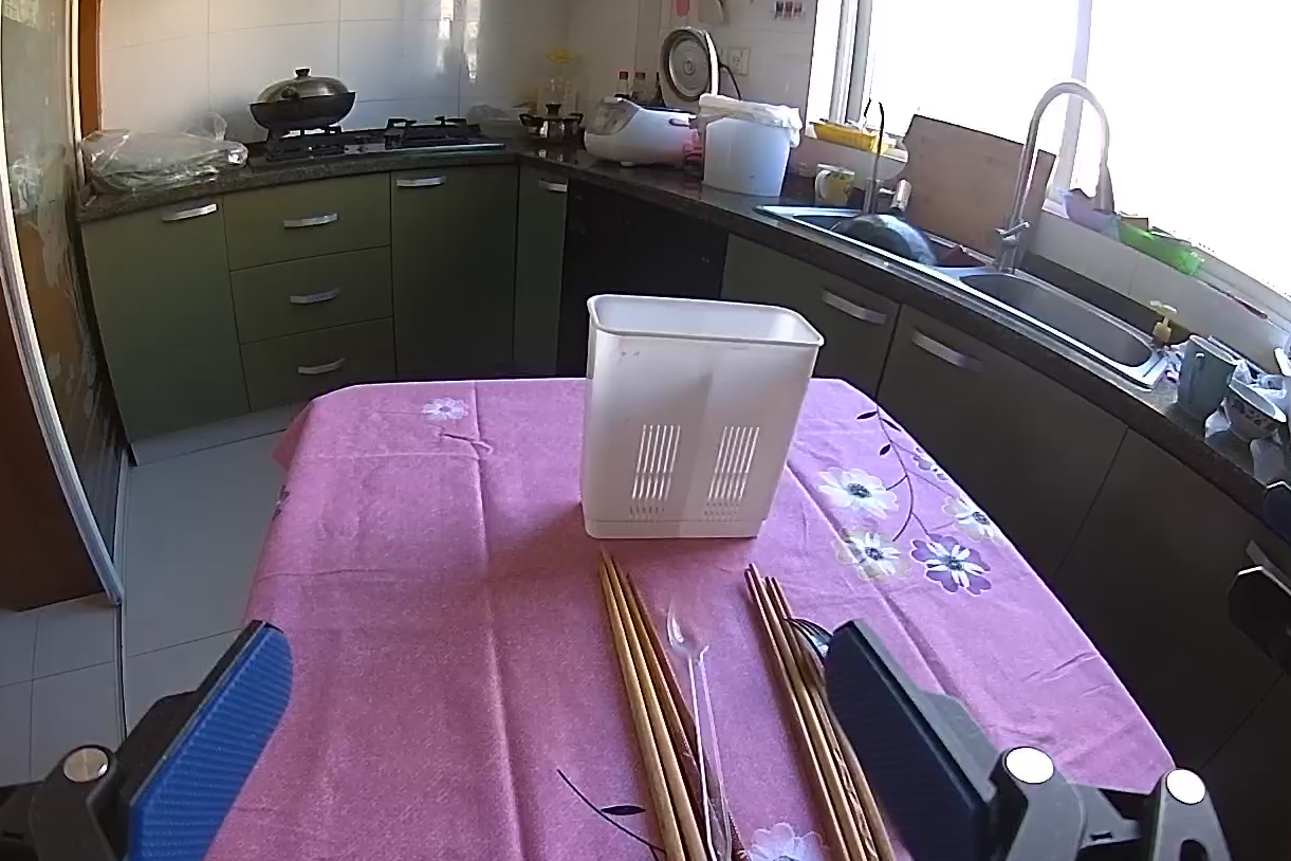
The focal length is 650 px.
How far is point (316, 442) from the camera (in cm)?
53.9
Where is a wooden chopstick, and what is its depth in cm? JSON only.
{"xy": [618, 631], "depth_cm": 37.4}
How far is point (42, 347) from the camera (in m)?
0.995
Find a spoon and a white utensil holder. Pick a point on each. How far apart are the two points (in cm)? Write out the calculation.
Spoon: at (688, 641), depth ≈ 37.6 cm
White utensil holder: at (695, 392), depth ≈ 38.7 cm
Gap across the image ≈ 15.0 cm
Depth gap = 38.7 - 37.6 = 1.1 cm
Total distance = sqrt(gap across the image^2 + depth gap^2) = sqrt(15.0^2 + 1.1^2) = 15.0 cm
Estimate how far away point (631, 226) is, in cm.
143.5
